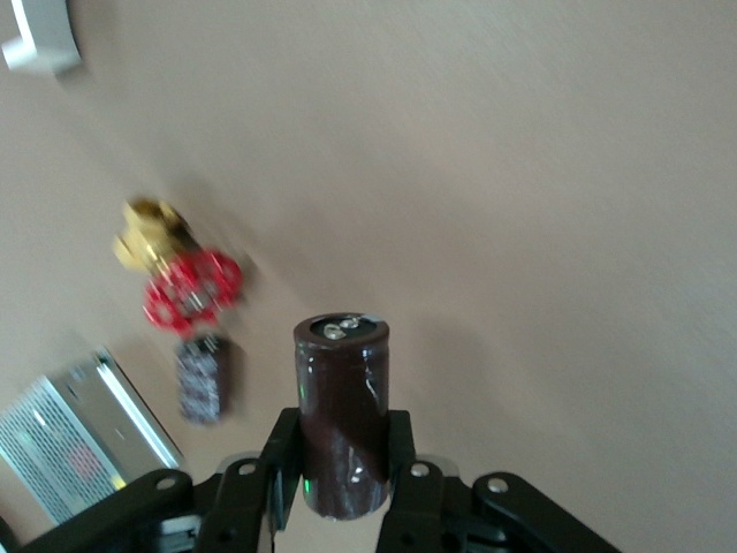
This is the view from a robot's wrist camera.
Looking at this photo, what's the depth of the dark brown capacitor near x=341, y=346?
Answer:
5.3 inches.
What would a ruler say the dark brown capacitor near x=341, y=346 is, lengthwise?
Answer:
2.6 inches.
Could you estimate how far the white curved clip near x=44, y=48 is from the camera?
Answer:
9.0 inches.
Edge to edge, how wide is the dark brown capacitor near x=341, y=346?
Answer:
1.1 inches.
